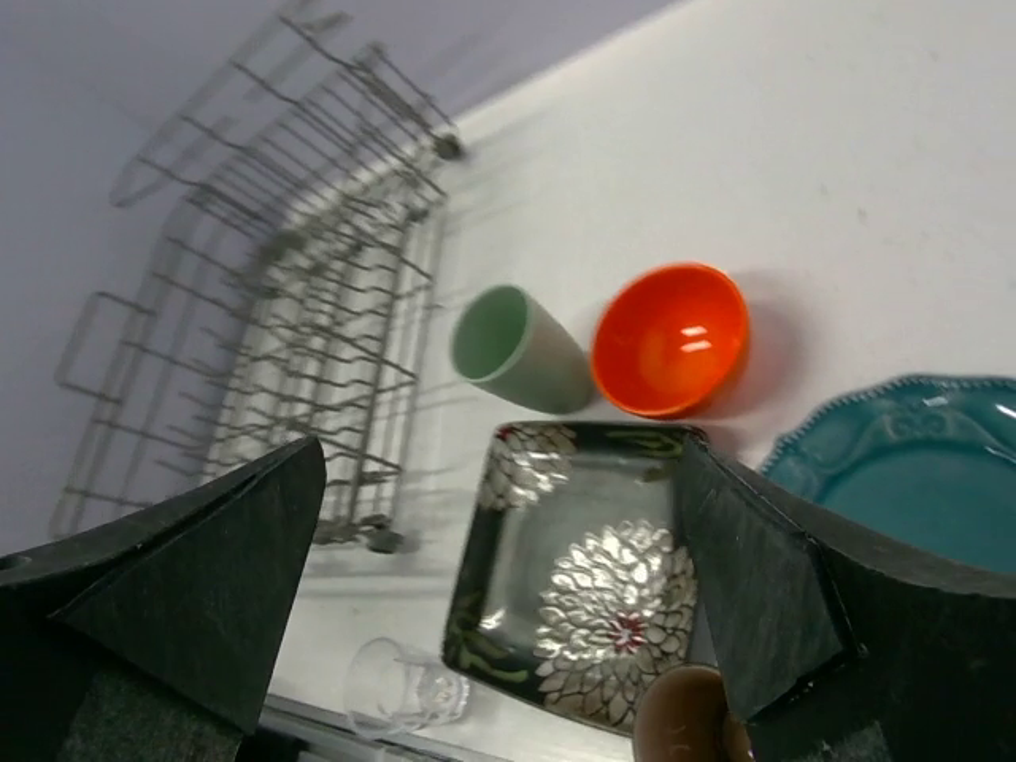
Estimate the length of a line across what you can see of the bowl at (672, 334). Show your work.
Physical size ≈ 10.9 cm
Opposite edges: (609, 400), (730, 280)
Size in the image = √((730 - 609)² + (400 - 280)²) = 170 px
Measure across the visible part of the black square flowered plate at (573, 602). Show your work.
Physical size ≈ 19.3 cm
Opposite edges: (550, 710), (617, 424)
Size in the image = √((617 - 550)² + (710 - 424)²) = 294 px
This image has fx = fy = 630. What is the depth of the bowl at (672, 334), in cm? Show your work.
Depth = focal length × physical size / size in the image = 630 × 10.9 / 170 = 40.4 cm
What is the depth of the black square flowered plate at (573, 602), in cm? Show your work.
Depth = focal length × physical size / size in the image = 630 × 19.3 / 294 = 41.4 cm
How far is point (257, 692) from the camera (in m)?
0.114
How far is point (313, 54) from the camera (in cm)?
74.7
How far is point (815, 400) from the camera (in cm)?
39.3
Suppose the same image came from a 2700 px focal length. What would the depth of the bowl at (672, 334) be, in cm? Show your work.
Depth = focal length × physical size / size in the image = 2700 × 10.9 / 170 = 173.1 cm
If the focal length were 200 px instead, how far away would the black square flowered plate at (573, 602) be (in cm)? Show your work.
Depth = focal length × physical size / size in the image = 200 × 19.3 / 294 = 13.1 cm
